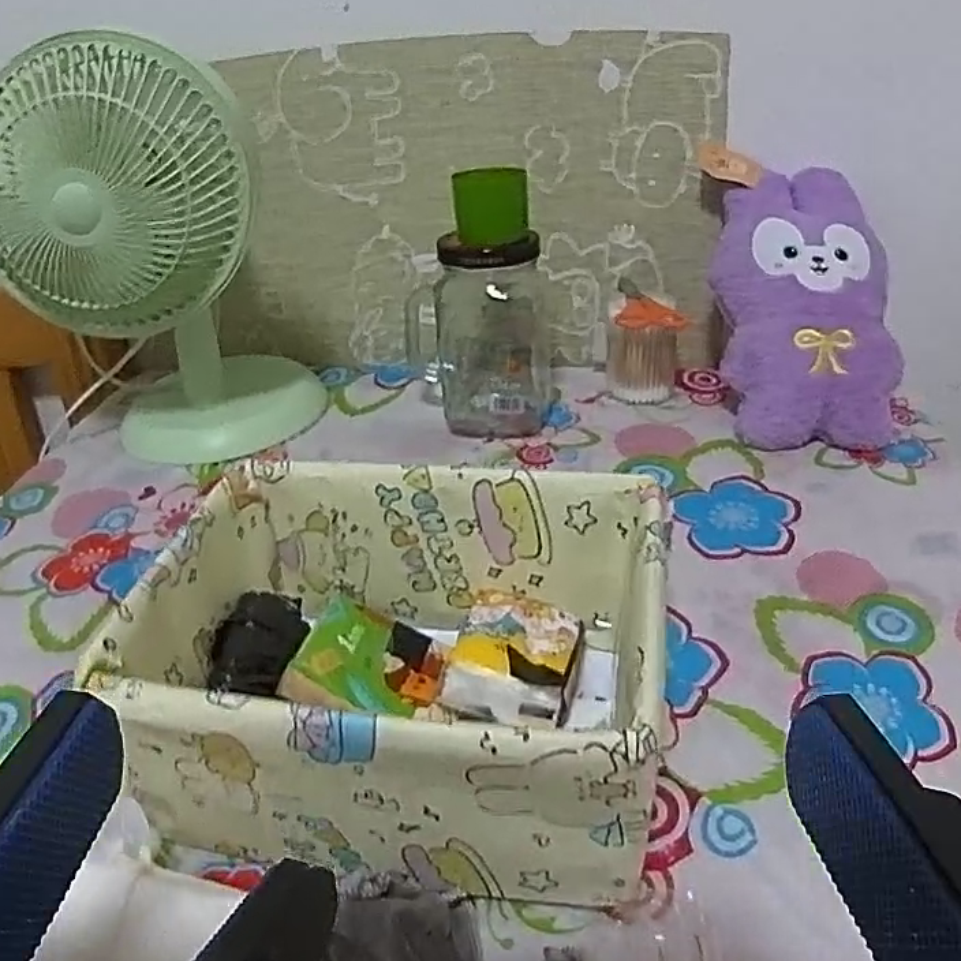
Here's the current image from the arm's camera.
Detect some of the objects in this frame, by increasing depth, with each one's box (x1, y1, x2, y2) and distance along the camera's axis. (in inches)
- purple plush toy: [708, 168, 904, 450]; 21.6 in
- glass mason jar: [408, 231, 553, 438]; 22.7 in
- cotton swab container: [606, 293, 689, 404]; 24.1 in

